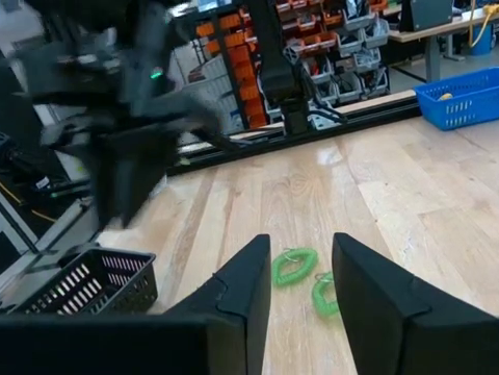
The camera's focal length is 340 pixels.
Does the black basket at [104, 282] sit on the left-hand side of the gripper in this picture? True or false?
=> true
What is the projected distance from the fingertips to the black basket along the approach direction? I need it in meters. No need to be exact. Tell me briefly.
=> Approximately 0.24 metres.
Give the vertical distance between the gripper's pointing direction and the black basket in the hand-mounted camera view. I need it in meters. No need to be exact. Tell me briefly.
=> 0.19 metres down in the tool frame.
